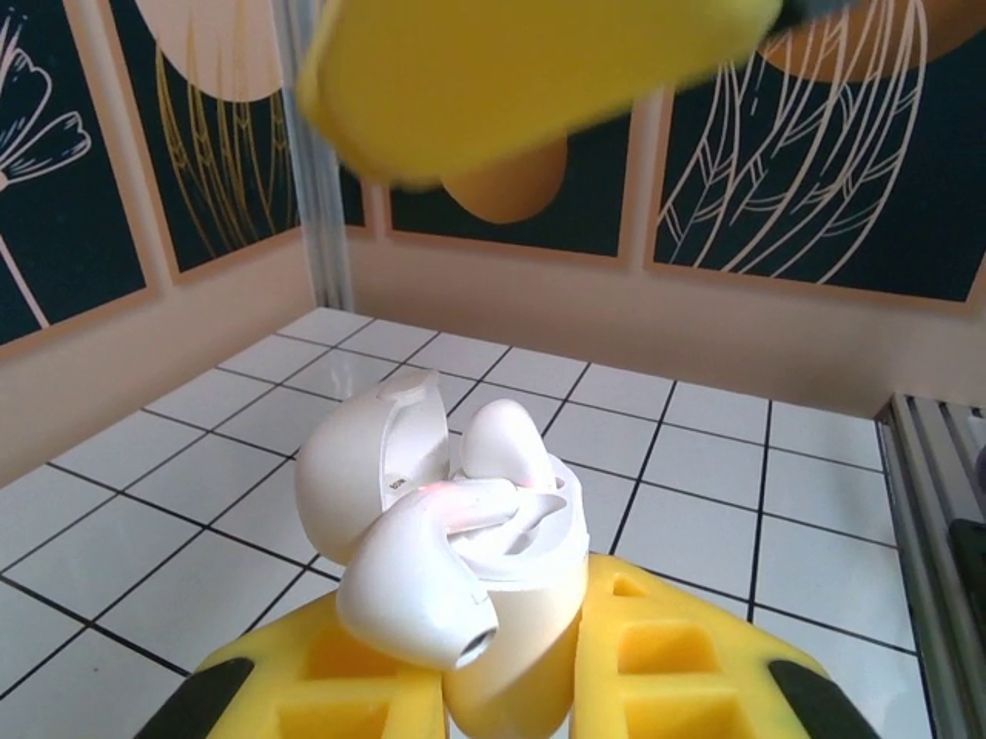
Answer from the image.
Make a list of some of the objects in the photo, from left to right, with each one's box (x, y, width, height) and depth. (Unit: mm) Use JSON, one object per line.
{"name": "white wireless earbud", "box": [336, 479, 191, 191], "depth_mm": 59}
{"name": "white wireless earbud", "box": [461, 399, 95, 92], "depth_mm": 91}

